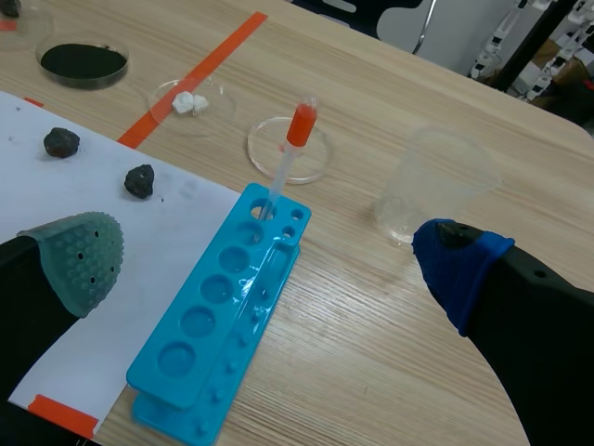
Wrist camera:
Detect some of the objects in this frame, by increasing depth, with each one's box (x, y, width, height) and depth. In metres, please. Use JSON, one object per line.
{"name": "blue test tube rack", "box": [126, 184, 185, 262], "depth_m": 0.184}
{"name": "dropper with orange bulb", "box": [259, 97, 58, 123], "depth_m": 0.196}
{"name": "white paper sheet", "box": [0, 92, 239, 339], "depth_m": 0.305}
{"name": "dark rock", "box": [124, 164, 30, 35], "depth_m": 0.309}
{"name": "dark rock", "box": [44, 127, 36, 31], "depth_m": 0.313}
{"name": "clear plastic beaker", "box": [375, 126, 125, 117], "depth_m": 0.332}
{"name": "white chunk", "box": [172, 91, 22, 23], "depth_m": 0.377}
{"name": "white chunk", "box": [193, 95, 17, 19], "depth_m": 0.385}
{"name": "dish of black powder", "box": [40, 44, 87, 36], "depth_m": 0.390}
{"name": "clear petri dish", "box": [247, 117, 86, 67], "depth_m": 0.392}
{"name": "clear petri dish", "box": [36, 32, 93, 58], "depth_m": 0.393}
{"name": "clear petri dish", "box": [148, 77, 88, 60], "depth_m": 0.398}
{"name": "clear petri dish", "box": [0, 0, 54, 51], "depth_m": 0.412}

